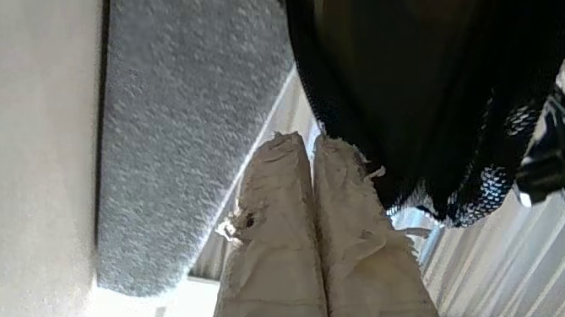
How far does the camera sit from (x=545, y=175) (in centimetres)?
72.1

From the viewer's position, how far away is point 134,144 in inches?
33.80

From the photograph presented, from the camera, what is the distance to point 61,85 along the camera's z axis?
0.66m

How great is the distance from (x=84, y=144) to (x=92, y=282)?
0.35 m

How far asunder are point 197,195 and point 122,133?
163mm

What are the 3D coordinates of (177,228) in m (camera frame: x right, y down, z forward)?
(-0.187, 0.125, 0.963)

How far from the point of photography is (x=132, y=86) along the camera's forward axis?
798mm

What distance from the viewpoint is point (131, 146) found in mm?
861

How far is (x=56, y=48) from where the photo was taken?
24.07 inches

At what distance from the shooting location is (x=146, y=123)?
2.737 ft

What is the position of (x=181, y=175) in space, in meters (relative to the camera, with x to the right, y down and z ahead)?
(-0.165, 0.030, 0.892)

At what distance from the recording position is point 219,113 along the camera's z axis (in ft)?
2.69

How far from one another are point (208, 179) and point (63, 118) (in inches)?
10.83

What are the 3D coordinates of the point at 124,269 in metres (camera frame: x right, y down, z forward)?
(-0.303, 0.214, 1.028)

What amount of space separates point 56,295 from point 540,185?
27.58 inches

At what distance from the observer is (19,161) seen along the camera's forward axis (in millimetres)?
559
